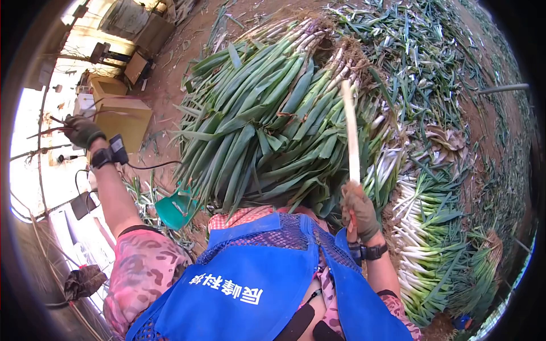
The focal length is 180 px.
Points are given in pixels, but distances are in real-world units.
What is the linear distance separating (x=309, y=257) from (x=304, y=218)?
16.6cm

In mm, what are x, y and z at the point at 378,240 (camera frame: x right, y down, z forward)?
(247, 159, 348)

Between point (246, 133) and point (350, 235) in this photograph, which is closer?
point (350, 235)

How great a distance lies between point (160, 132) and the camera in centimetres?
136.4

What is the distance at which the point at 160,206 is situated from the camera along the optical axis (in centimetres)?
108.3

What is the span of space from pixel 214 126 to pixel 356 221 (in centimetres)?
53.1

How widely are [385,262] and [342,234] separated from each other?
0.501 feet

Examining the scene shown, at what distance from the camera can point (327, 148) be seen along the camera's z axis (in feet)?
1.90

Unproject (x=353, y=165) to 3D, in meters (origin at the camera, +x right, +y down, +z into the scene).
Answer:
(0.201, -0.024, 0.426)

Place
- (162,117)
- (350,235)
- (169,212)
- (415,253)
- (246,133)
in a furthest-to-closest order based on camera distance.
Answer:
(162,117), (169,212), (415,253), (246,133), (350,235)

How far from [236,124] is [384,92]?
31.42 inches

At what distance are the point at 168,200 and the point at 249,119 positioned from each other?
1046 mm

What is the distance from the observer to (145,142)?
1.41 m

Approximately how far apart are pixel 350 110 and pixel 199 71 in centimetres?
76.4

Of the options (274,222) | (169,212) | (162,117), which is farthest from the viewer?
(162,117)

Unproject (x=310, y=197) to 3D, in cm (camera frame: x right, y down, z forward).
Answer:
(15.0, 9.8, 77.0)

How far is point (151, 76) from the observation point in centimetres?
122.6

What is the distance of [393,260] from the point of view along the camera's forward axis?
78.6 centimetres

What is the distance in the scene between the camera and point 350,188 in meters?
0.41

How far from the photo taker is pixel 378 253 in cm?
33.8

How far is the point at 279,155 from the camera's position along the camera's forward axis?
1.977 ft

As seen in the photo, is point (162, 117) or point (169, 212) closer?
point (169, 212)
